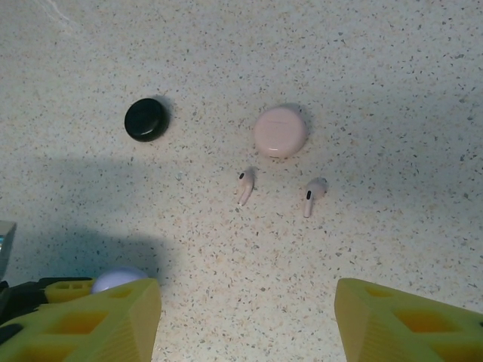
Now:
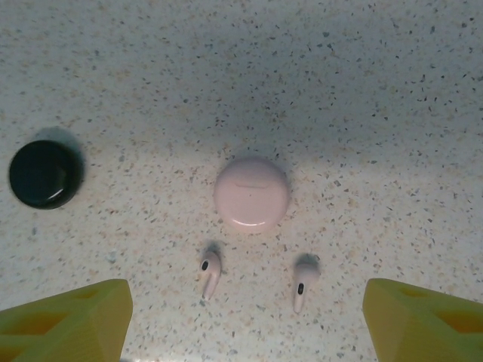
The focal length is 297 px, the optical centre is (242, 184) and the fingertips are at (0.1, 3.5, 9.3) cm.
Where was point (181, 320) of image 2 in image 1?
[220, 222]
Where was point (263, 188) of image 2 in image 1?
[286, 123]
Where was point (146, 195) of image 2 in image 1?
[207, 136]
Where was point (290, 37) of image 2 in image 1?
[315, 36]
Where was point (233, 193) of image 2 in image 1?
[265, 128]
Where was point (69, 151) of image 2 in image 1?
[162, 106]
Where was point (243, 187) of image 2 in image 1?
[272, 122]
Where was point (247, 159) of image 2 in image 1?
[277, 107]
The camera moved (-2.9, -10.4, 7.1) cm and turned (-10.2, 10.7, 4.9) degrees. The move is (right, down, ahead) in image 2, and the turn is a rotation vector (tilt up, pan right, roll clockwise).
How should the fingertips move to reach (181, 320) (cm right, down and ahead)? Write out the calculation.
Match in image 1: (220, 222)
Lens distortion: small
Corrected for the turn = (220, 222) rotated by (10.2, -10.7, -4.9) degrees = (164, 173)
Parallax in y = 173 − 320 = -147 px
Pixels from centre = 173 − 184 = -11 px
Depth = (focal length × move down − pixels from centre × move ahead) ÷ parallax = (297 × (-10.4) − (-11) × 7.1) ÷ (-147) = (-3088.8 − (-78.1)) ÷ (-147) = -3010.7 ÷ (-147) = 20.5 cm
Right of the camera ≈ -4.3 cm
Down from the camera ≈ 9.6 cm
From the fingertips = (right, down, depth) − fingertips = (-4.3, 9.6, 20.5) − (0.1, 3.5, 9.3) = (-4.4, 6.1, 11.2) cm
Would closing now pinch that exact spot? no
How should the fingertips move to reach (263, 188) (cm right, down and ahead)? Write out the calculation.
Match in image 1: (286, 123)
Lens distortion: small
Corrected for the turn = (286, 123) rotated by (10.2, -10.7, -4.9) degrees = (223, 65)
Parallax in y = 65 − 188 = -123 px
Pixels from centre = 65 − 184 = -119 px
Depth = (focal length × move down − pixels from centre × move ahead) ÷ parallax = (297 × (-10.4) − (-119) × 7.1) ÷ (-123) = (-3088.8 − (-844.9)) ÷ (-123) = -2243.9 ÷ (-123) = 18.2 cm
Right of the camera = (x − centre x) × depth ÷ focal length = (263 − 242) × 18.2 ÷ 297 = 1.3 cm
Down from the camera = (y − centre y) × depth ÷ focal length = (188 − 184) × 18.2 ÷ 297 = 0.2 cm
From the fingertips = (right, down, depth) − fingertips = (1.3, 0.2, 18.2) − (0.1, 3.5, 9.3) = (1.2, -3.3, 8.9) cm
Would closing now pinch that exact spot? no
